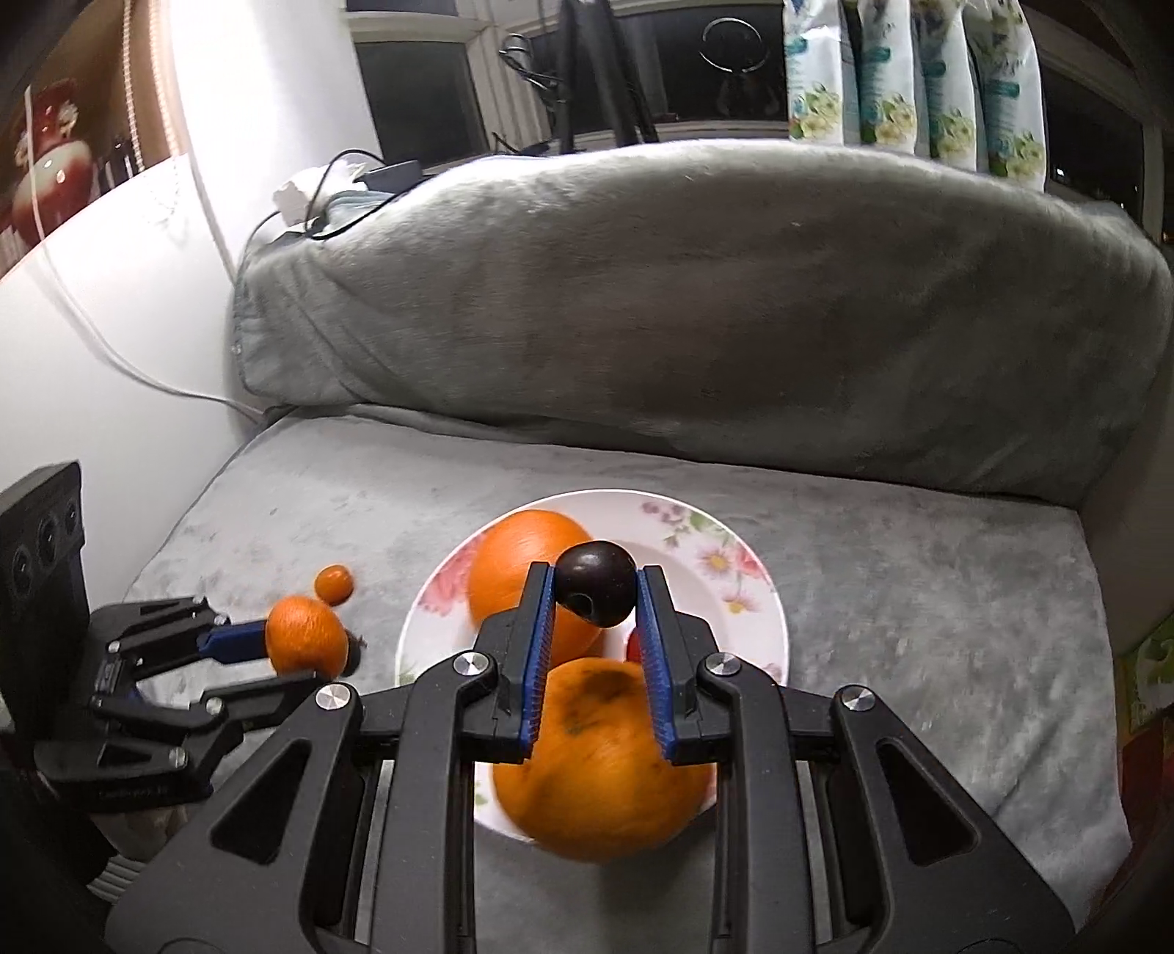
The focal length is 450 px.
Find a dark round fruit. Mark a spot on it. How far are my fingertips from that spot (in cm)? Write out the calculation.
Where the fingertips would meet: pixel (593, 587), depth ≈ 12.9 cm
Dark round fruit: pixel (596, 582), depth ≈ 11.5 cm
Forward = object depth - fingertip depth = 11.5 - 12.9 = -1.4 cm
Right of the fingertips ≈ 0.1 cm
Down from the fingertips ≈ -0.5 cm
Straight-line distance = sqrt(forward^2 + right^2 + down^2) = sqrt((-1.4)^2 + 0.1^2 + (-0.5)^2) = 1.5 cm
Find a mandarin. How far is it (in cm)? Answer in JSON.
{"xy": [305, 635], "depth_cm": 13.4}
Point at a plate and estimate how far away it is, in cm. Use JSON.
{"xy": [749, 580], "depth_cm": 19.2}
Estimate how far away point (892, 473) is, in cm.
23.8
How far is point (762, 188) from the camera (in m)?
0.173
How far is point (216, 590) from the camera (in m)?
0.280
